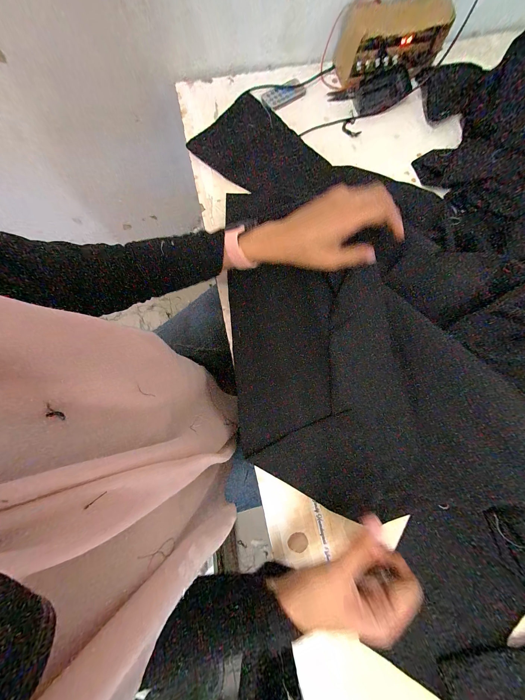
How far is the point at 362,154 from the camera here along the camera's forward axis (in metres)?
0.435

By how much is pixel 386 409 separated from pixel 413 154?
454 mm

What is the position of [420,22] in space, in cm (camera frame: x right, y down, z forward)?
(26.3, -54.5, 39.8)

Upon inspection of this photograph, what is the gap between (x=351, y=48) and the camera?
0.408 meters

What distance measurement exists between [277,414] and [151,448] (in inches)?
9.58

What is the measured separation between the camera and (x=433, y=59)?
1.387ft

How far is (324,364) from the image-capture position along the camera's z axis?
391mm

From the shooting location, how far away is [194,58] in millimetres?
421

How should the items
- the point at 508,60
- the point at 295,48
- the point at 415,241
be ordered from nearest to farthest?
the point at 415,241 → the point at 508,60 → the point at 295,48

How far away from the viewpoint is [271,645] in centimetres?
69.9

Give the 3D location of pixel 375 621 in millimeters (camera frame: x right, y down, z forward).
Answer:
(95, 227, 201)

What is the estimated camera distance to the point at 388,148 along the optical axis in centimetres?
43.3

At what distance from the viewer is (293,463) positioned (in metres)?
0.372

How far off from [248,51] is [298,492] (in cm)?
74.5

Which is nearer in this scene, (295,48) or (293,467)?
(293,467)

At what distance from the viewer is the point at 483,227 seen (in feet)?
1.220

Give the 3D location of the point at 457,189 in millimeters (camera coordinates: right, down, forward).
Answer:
(334, -274, 410)

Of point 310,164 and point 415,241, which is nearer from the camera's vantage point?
point 415,241

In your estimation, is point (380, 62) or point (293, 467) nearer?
point (293, 467)

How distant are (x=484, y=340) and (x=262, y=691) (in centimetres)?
99.9

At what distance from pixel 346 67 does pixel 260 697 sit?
142.0 centimetres

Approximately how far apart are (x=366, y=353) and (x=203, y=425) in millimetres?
269

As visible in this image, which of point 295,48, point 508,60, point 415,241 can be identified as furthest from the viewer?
point 295,48
